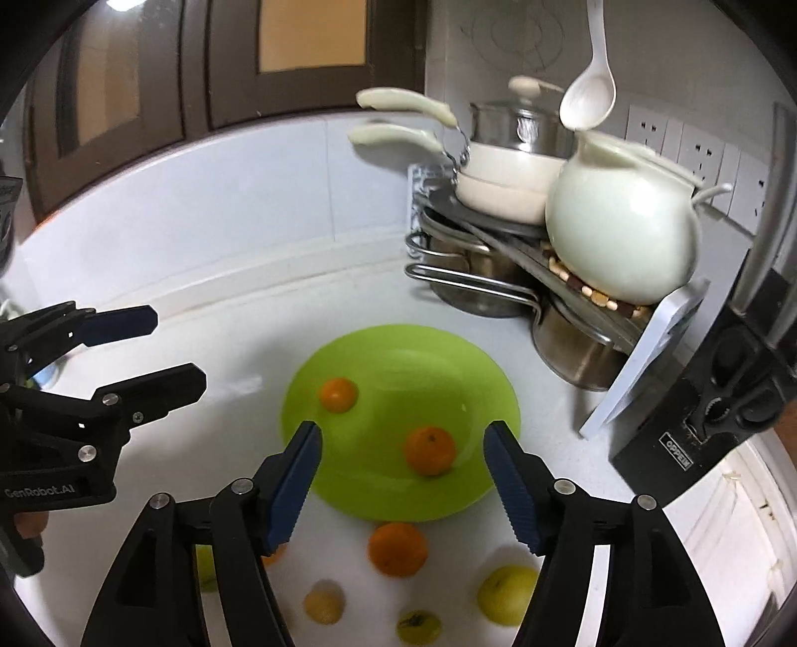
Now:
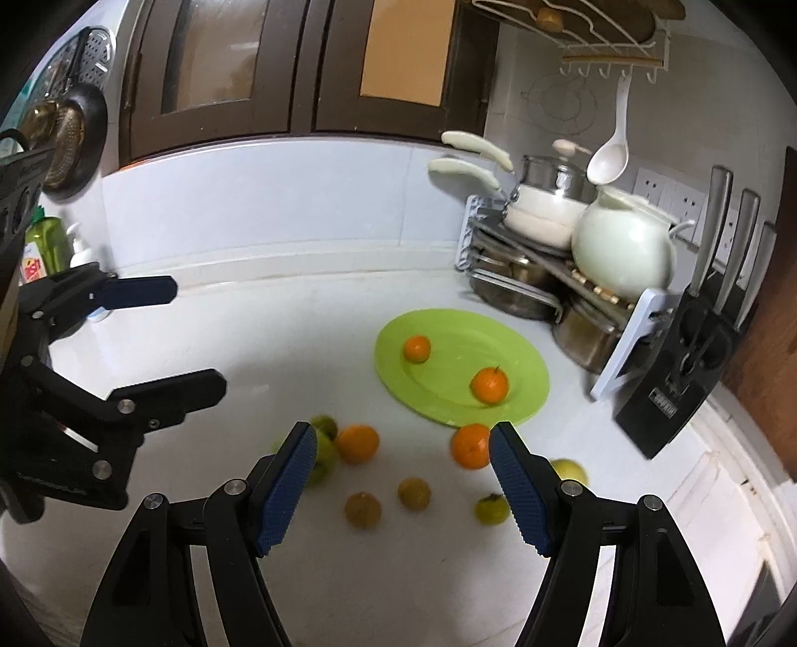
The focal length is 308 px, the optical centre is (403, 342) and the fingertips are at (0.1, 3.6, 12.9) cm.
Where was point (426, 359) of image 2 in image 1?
[353, 407]
